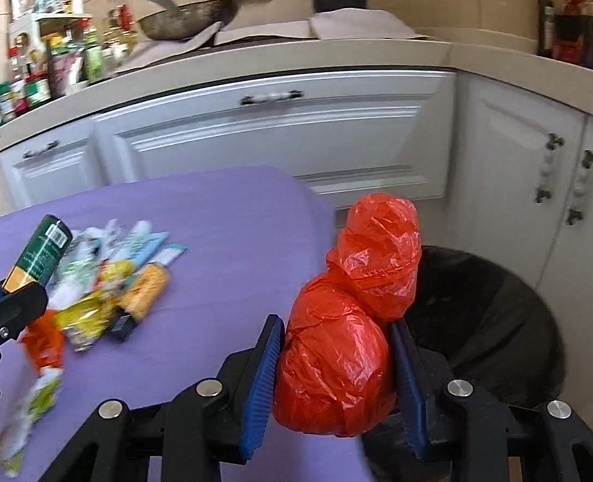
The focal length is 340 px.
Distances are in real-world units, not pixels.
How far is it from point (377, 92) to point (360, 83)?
4.0cm

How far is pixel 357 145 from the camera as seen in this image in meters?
0.69

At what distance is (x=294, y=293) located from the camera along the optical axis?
0.25 metres

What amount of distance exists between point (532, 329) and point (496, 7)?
80.2 centimetres

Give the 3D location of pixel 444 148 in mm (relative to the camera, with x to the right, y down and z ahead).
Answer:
(334, -215, 701)

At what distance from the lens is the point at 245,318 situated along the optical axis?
23.3 cm

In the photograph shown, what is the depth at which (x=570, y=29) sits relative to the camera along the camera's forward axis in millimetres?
533

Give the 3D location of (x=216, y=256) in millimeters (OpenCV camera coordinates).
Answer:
(-73, 14, 302)

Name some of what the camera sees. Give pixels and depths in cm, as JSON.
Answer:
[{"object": "litter", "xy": [118, 282], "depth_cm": 24.0}, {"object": "red plastic bag", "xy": [342, 359], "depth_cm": 9.3}, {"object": "black-lined bin", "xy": [489, 326], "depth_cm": 34.6}]

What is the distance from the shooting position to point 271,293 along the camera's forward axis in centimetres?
25.3

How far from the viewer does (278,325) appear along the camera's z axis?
0.11 meters

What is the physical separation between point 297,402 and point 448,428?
0.04 meters

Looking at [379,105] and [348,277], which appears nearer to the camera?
[348,277]

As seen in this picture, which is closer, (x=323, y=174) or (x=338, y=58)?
(x=338, y=58)

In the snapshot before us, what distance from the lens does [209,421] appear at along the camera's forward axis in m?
0.07

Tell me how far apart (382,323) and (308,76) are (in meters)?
0.60

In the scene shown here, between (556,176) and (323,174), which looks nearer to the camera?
(556,176)

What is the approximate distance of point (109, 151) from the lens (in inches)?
25.02
